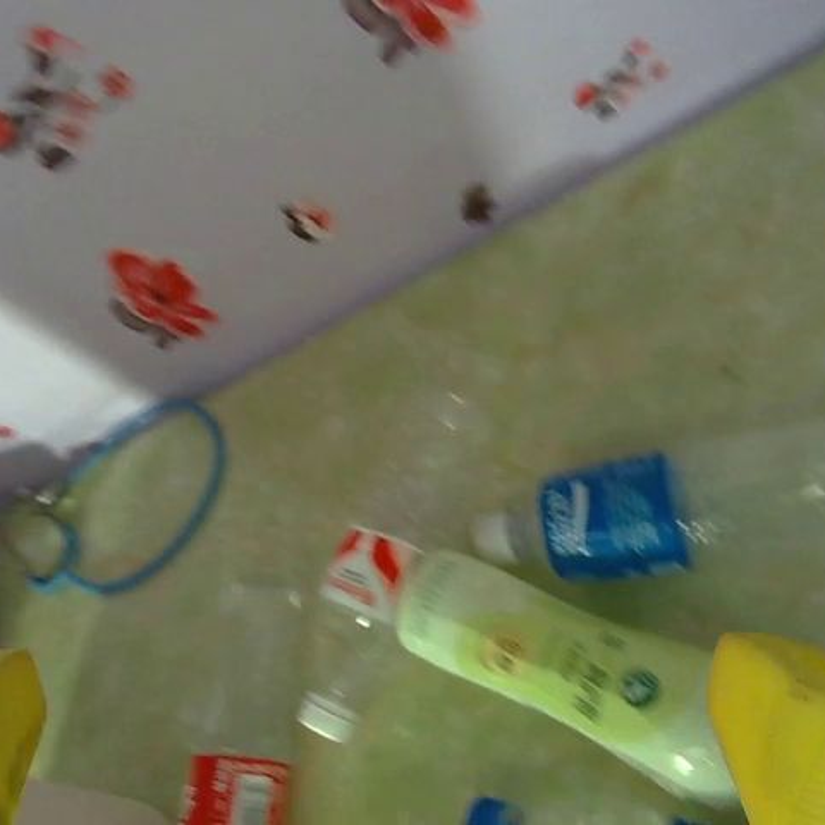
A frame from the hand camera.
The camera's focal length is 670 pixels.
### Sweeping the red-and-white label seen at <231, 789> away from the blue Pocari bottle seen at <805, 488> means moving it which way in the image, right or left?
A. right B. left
B. left

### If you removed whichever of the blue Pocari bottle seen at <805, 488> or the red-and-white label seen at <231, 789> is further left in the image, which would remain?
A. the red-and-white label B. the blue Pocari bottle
B. the blue Pocari bottle

